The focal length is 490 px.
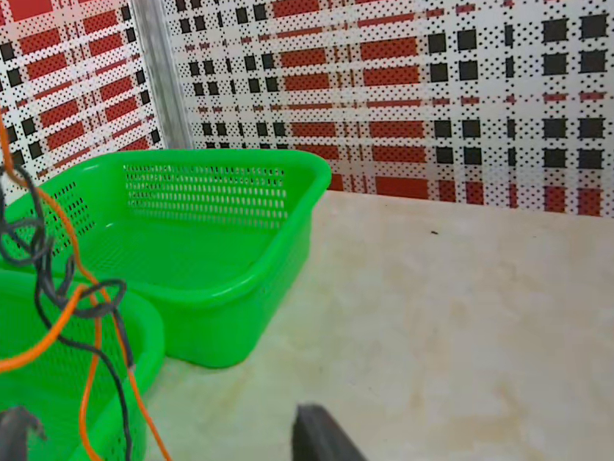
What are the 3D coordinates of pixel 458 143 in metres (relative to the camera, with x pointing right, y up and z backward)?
(0.175, 0.106, -0.689)

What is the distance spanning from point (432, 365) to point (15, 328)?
35.3cm

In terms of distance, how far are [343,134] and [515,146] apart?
20.1cm

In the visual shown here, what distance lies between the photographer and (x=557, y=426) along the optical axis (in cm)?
39.7

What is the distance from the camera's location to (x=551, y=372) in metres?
0.434

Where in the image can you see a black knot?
(32,236)

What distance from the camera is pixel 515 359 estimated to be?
44.6 centimetres

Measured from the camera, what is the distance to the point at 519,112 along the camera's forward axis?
25.41 inches

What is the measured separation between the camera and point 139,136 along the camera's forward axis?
0.797 metres

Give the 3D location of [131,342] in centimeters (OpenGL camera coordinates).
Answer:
(-12.9, -7.8, -35.9)

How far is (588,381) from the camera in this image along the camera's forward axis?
0.427m

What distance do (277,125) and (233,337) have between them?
1.389 ft

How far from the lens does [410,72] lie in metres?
0.664

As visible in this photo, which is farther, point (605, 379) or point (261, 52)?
point (261, 52)

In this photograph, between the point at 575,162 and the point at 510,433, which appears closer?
the point at 510,433

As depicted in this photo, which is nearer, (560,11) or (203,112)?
(560,11)

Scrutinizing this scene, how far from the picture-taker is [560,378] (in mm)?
431

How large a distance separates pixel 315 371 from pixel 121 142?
0.503m
